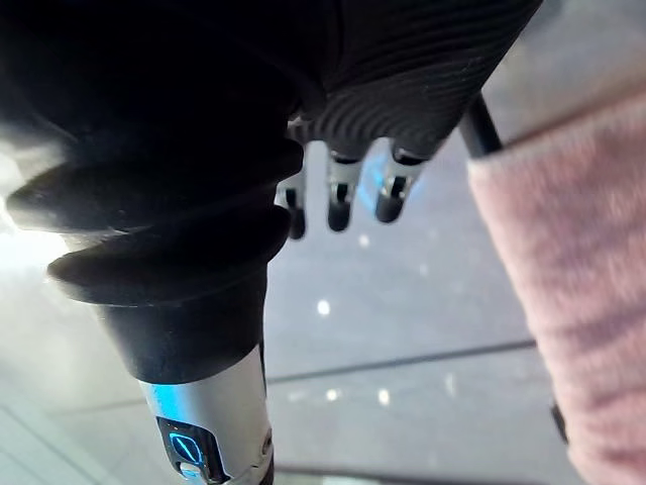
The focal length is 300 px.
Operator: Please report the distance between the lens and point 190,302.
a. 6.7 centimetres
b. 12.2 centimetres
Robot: a
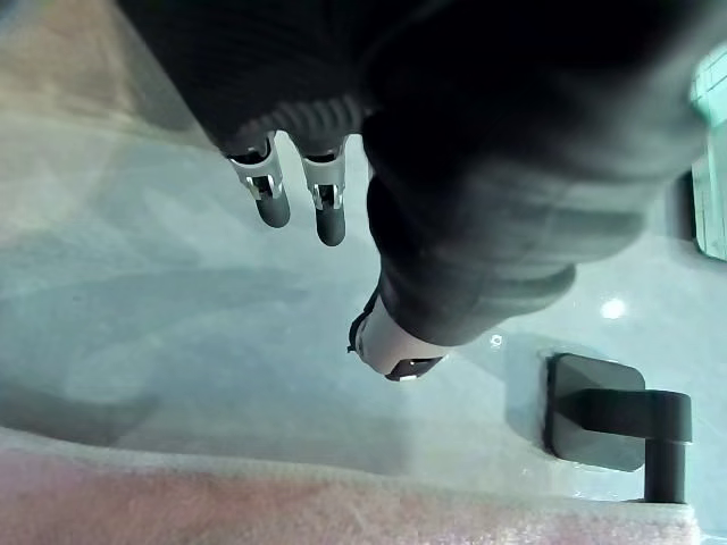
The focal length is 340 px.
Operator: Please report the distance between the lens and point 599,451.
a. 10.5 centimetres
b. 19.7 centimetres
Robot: b
